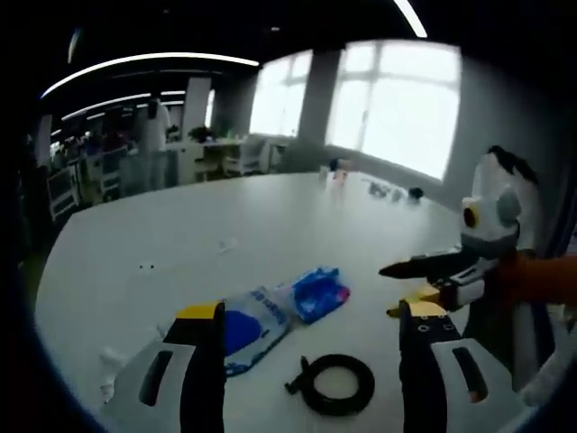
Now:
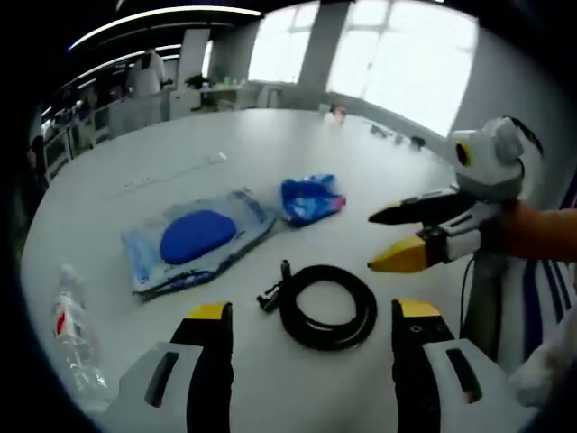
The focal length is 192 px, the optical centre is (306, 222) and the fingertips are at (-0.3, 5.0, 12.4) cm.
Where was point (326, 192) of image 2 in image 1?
[333, 285]
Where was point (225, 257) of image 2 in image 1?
[256, 354]
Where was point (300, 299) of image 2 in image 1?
[317, 382]
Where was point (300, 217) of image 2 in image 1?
[312, 314]
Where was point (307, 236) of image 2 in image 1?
[319, 330]
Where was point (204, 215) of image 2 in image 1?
[233, 315]
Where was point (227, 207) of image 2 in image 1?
[250, 307]
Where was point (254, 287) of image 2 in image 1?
[281, 377]
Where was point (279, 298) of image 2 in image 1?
[301, 384]
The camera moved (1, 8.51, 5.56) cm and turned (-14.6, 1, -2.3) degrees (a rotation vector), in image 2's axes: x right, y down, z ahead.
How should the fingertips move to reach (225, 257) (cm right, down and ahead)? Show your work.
In image 1: (256, 354)
Lens distortion: too large to triangulate
Estimated depth ≈ 20.7 cm
Right of the camera ≈ -9.4 cm
Down from the camera ≈ 4.1 cm
From the fingertips = (right, down, depth) - fingertips = (-9.4, 4.1, 20.7) - (-0.3, 5.0, 12.4) = (-9.1, -0.9, 8.3) cm
Between the fingers? no
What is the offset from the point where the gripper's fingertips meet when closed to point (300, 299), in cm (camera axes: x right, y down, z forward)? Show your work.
In image 1: (317, 382)
Lens distortion: too large to triangulate
Estimated depth ≈ 19.9 cm
Right of the camera ≈ -0.7 cm
Down from the camera ≈ 8.5 cm
From the fingertips = (right, down, depth) - fingertips = (-0.7, 8.5, 19.9) - (-0.3, 5.0, 12.4) = (-0.4, 3.5, 7.5) cm
Between the fingers? no
